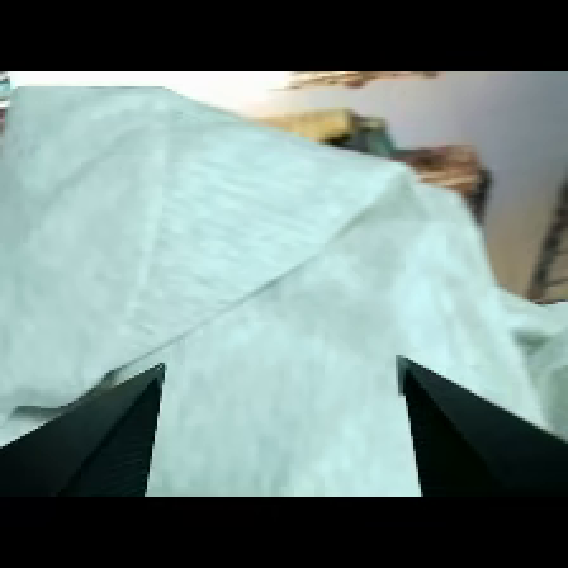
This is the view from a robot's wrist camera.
Of the spot at pixel x=460, y=130 and the spot at pixel x=523, y=465, nearest the camera position is the spot at pixel x=523, y=465.
In this image, the depth of the spot at pixel x=503, y=211 is roughly 38.5 cm.
From the lens, the spot at pixel x=526, y=95 is about 40.2 cm away.
The Euclidean distance from the spot at pixel x=526, y=95 to the spot at pixel x=536, y=252 measures 10.5 cm.
Seen from the camera, the spot at pixel x=500, y=178 lies at a depth of 38.7 cm.
